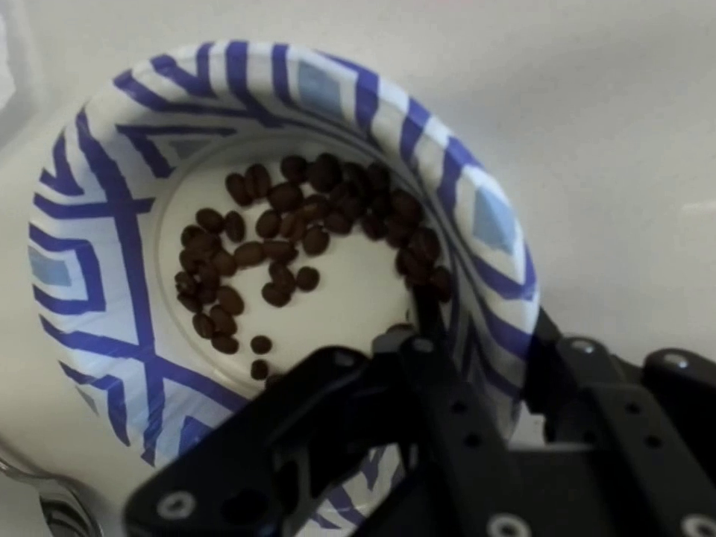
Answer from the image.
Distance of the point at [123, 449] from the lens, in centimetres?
About 24.0 centimetres.

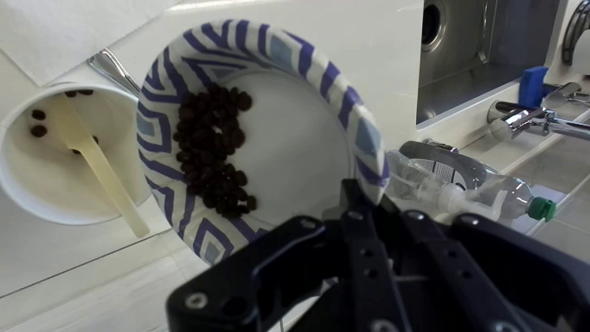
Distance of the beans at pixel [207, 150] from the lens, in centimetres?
About 20.2 centimetres.

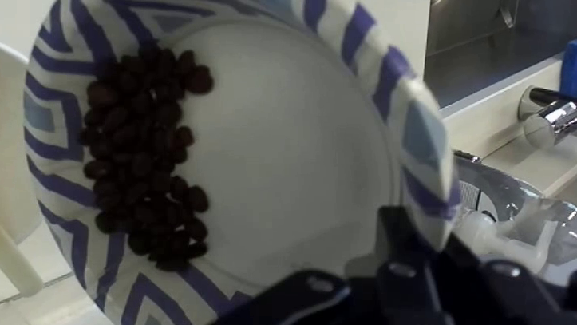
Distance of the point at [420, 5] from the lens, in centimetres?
About 57.3 centimetres.

